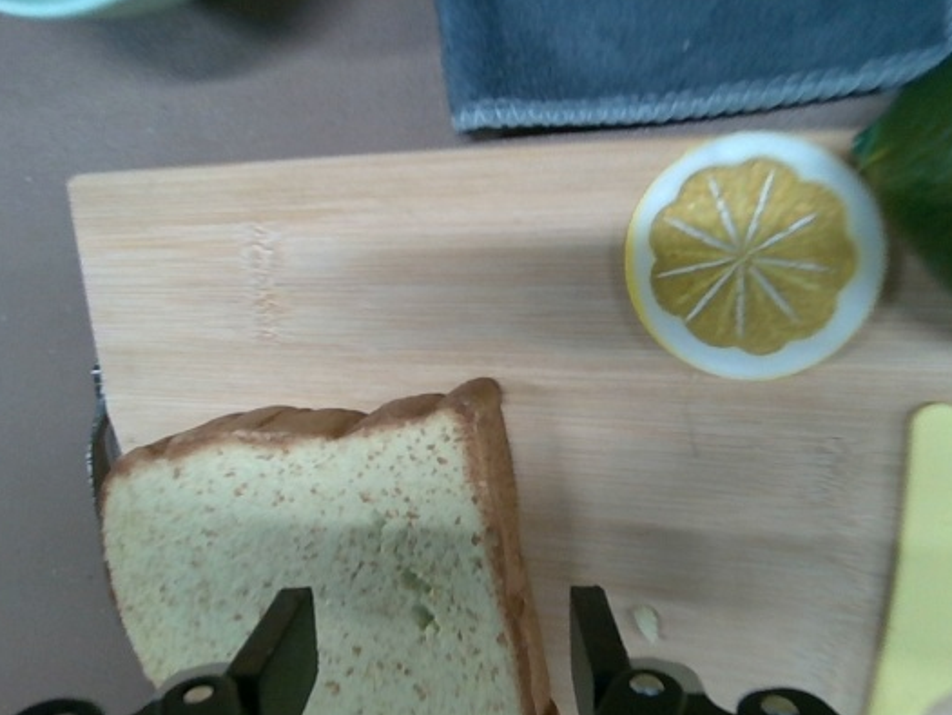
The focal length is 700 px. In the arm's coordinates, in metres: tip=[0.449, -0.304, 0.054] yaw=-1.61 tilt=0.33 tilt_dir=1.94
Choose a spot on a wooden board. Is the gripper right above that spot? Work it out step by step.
Wooden board: at (448, 284)
Where the gripper would land: (479, 555)
Offset right in the image ≈ -0.013 m
Offset up in the image ≈ 0.072 m
Image right, in the arm's axes = (cos(yaw), sin(yaw)) = (cos(-1.61), sin(-1.61)) = (-0.039, -0.999)
Image up, in the arm's axes = (-sin(yaw), cos(yaw)) = (0.999, -0.039)
Move = offset right × image right + offset up × image up = -0.013 × (-0.039, -0.999) + 0.072 × (0.999, -0.039) = (0.072, 0.010) m
New position = tip + move = (0.449, -0.304) + (0.072, 0.010) = (0.521, -0.294) m
Distance to move = √(0.072² + 0.010²) = 0.073 m
Lined up (within 0.02 m)? 0.073 ≥ 0.02, so no
